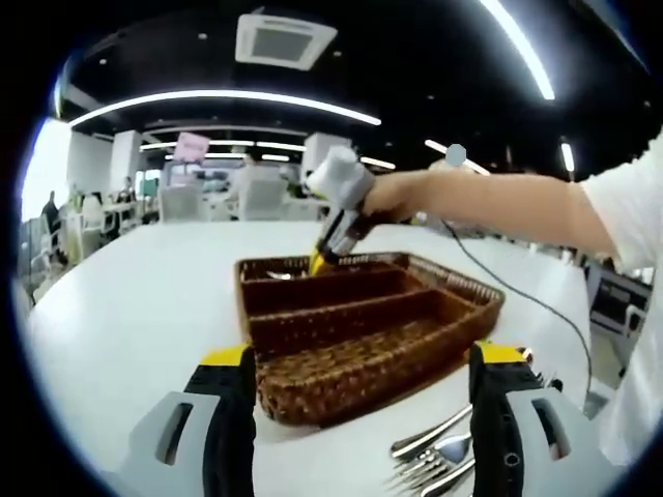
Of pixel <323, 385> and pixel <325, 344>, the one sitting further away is pixel <325, 344>.
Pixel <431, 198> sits 26 cm from the camera.
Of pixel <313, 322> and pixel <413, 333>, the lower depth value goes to pixel <313, 322>.
